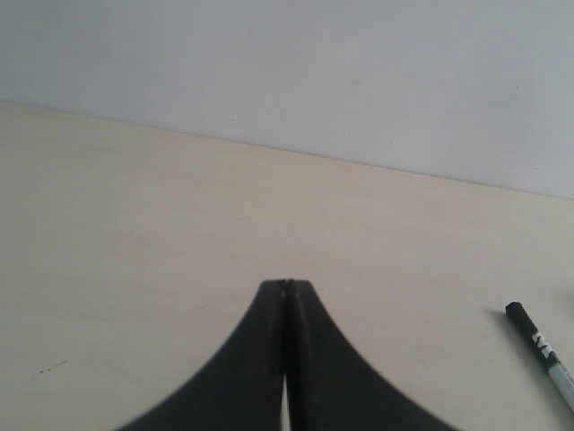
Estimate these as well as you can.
Taking the surface at [57, 267] as the reference, the surface at [520, 259] is farther away by 16.7 centimeters.
As for the surface at [487, 96] and the surface at [328, 209], the farther away is the surface at [487, 96].
Of the surface at [123, 405] and the surface at [532, 84], the camera is farther from the surface at [532, 84].
The surface at [533, 367] has a depth from the camera of 39.3 centimeters.
